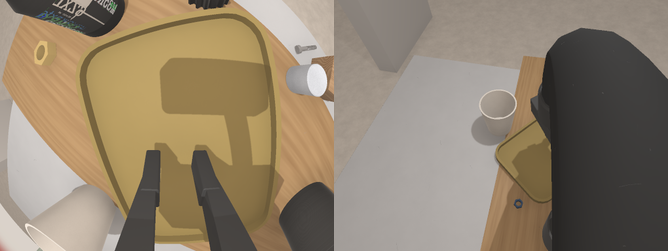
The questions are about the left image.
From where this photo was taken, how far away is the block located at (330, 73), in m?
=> approximately 0.070 metres
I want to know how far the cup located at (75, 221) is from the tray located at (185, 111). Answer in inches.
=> approximately 5.3 inches
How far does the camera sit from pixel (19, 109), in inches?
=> approximately 6.2 inches
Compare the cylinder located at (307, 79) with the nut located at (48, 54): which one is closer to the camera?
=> the cylinder
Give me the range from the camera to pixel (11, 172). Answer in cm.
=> approximately 20.7 centimetres
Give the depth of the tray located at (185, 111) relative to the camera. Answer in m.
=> approximately 0.122 metres
